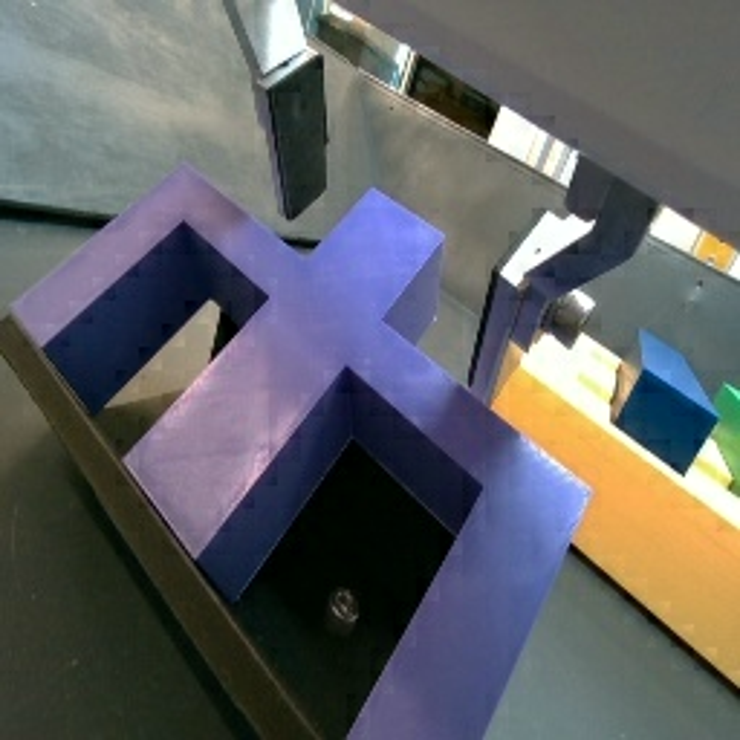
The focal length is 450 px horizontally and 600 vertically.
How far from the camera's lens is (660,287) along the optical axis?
1.550 feet

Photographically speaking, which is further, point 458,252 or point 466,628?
point 458,252

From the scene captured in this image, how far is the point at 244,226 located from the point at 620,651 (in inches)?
8.16

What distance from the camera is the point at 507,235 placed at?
1.753 feet

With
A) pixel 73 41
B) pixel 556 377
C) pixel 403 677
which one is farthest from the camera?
pixel 73 41

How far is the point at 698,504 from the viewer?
0.692 ft

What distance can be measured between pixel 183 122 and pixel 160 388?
0.720 ft

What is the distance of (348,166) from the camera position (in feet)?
1.80

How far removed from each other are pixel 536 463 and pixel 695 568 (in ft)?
0.55

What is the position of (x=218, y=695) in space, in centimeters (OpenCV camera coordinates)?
(-3.7, 6.3, 11.5)

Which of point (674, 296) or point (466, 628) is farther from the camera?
point (674, 296)

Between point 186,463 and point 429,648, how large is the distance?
6.6cm

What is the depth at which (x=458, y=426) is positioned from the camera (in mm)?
114

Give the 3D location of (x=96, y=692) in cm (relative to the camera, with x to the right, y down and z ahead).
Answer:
(-6.2, 5.7, 10.4)

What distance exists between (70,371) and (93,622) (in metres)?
0.06

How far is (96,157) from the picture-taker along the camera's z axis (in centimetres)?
28.4

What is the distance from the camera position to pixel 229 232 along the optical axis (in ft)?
0.48

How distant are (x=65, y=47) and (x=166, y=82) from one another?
0.07 metres

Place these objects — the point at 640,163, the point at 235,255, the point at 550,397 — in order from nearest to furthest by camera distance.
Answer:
the point at 640,163 < the point at 235,255 < the point at 550,397

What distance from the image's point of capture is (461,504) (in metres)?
0.12

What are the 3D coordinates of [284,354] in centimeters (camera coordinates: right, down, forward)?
(-2.1, -0.3, 12.6)

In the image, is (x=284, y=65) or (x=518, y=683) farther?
(x=518, y=683)

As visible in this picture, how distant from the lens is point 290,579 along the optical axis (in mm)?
143
